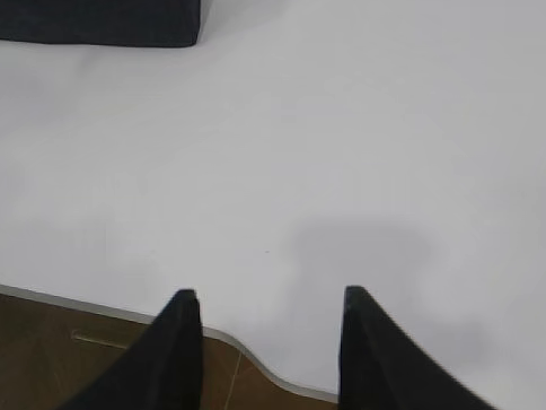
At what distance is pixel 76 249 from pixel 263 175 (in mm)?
155

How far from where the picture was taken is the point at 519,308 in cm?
37.5

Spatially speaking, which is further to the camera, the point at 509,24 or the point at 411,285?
the point at 509,24

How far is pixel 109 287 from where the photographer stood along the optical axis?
0.396 metres

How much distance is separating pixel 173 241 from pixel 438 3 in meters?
0.378

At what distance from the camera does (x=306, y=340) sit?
0.367m

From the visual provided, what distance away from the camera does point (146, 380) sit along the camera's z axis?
8.2 cm

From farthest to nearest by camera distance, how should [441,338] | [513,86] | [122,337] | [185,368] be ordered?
[122,337] > [513,86] > [441,338] > [185,368]

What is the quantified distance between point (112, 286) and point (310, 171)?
179 millimetres

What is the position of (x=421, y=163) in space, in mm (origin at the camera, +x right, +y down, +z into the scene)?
(121, -34, 454)

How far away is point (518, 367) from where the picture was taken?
352mm

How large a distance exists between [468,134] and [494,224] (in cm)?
9.1

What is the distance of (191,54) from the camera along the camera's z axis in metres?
0.548

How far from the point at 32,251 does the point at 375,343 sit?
1.251ft

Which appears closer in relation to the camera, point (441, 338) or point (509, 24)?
point (441, 338)

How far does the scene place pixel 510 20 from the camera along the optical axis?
1.832ft

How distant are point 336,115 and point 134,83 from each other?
0.636 ft

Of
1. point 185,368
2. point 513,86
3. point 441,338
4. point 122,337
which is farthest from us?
point 122,337

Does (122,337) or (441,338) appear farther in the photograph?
(122,337)

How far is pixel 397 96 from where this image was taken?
502 millimetres

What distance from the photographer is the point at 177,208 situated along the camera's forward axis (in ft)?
1.432

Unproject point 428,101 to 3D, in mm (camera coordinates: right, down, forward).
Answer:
(138, -93, 496)

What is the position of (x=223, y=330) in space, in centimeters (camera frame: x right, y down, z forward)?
(-3.3, 8.5, 37.4)
